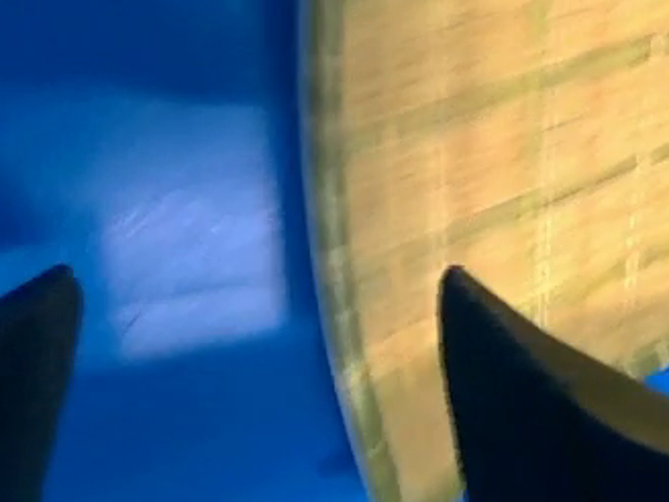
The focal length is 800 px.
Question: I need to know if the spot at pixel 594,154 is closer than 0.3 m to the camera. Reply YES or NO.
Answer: YES.

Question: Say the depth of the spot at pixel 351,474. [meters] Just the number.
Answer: 0.228

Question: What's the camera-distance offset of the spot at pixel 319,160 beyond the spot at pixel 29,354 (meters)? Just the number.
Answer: 0.064

